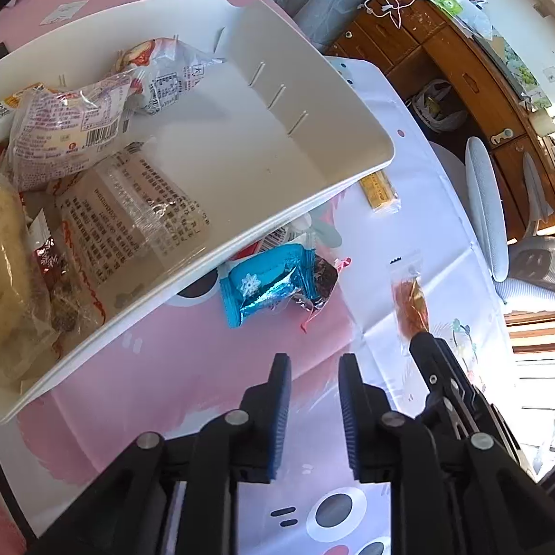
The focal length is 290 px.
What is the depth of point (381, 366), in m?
0.265
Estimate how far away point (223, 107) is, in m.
0.230
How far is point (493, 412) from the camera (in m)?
0.154
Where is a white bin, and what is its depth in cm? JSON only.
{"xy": [271, 134], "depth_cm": 24.9}
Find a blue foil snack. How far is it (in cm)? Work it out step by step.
Position in the image: (271, 275)
Edge pixels: (222, 298), (313, 267)
Size in the image = √((313 − 222)² + (298 − 267)²) = 96 px
Actual size ≈ 6.5 cm
Depth = focal length × actual size ÷ size in the image = 290 × 6.5 ÷ 96 = 19.6 cm
